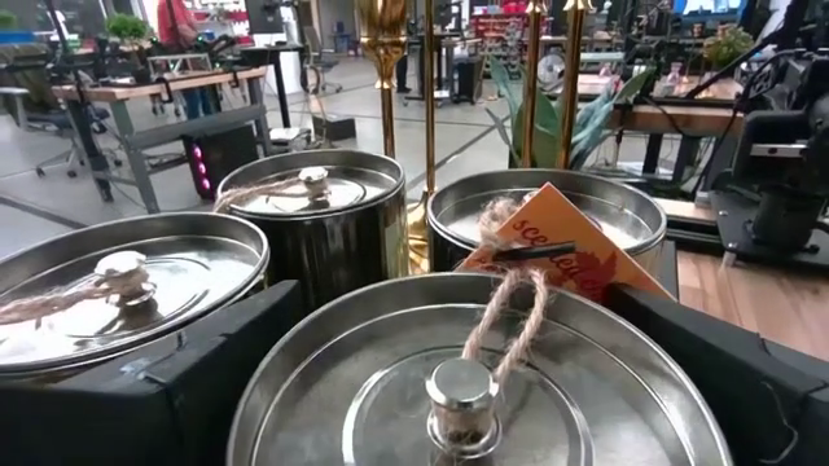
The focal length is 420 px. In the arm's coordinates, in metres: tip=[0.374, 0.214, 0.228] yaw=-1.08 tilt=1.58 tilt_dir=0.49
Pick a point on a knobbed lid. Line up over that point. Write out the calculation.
Knobbed lid: at (360, 383)
Spot straight below the gripper: (456, 309)
Gap right in the picture ≈ -0.023 m
Gap up in the picture ≈ -0.023 m
Picture right, in the arm's axes = (cos(yaw), sin(yaw)) = (cos(-1.08), sin(-1.08)) = (0.471, -0.882)
Picture up, in the arm's axes = (-sin(yaw), cos(yaw)) = (0.882, 0.471)
Move = gap right · picture right + gap up · picture up = -0.023 · (0.471, -0.882) + (-0.023) · (0.882, 0.471) = (-0.031, 0.009) m
New position = tip + move = (0.374, 0.214) + (-0.031, 0.009) = (0.343, 0.223) m
Length of the move = √((-0.031)² + 0.009²) = 0.032 m
Lined up before moving (within 0.02 m)? 0.032 ≥ 0.02, so no
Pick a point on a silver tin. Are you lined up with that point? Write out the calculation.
Silver tin: at (338, 237)
Spot straight below the gripper: (456, 309)
Gap right in the picture ≈ -0.037 m
Gap up in the picture ≈ 0.040 m
Picture right, in the arm's axes = (cos(yaw), sin(yaw)) = (cos(-1.08), sin(-1.08)) = (0.471, -0.882)
Picture up, in the arm's axes = (-sin(yaw), cos(yaw)) = (0.882, 0.471)
Move = gap right · picture right + gap up · picture up = -0.037 · (0.471, -0.882) + 0.040 · (0.882, 0.471) = (0.018, 0.051) m
New position = tip + move = (0.374, 0.214) + (0.018, 0.051) = (0.392, 0.265) m
Length of the move = √(0.018² + 0.051²) = 0.054 m
Lined up (within 0.02 m)? 0.054 ≥ 0.02, so no
